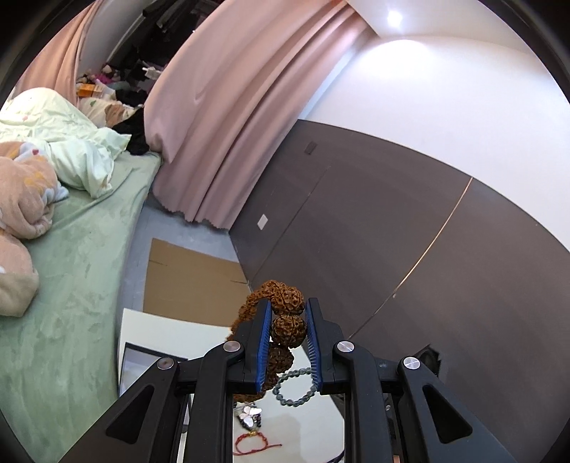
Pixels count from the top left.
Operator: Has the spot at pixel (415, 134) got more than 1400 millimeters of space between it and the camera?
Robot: no
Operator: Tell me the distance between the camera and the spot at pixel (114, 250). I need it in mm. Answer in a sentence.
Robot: The distance from the camera to the spot at pixel (114, 250) comes out to 422 millimeters.
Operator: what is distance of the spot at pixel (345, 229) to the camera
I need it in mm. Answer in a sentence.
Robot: The spot at pixel (345, 229) sits 978 millimeters from the camera.
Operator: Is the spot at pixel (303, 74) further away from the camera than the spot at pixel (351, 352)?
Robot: yes
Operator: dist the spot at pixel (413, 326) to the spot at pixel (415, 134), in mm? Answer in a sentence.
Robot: A straight line from the spot at pixel (413, 326) to the spot at pixel (415, 134) would be 853 millimeters long.
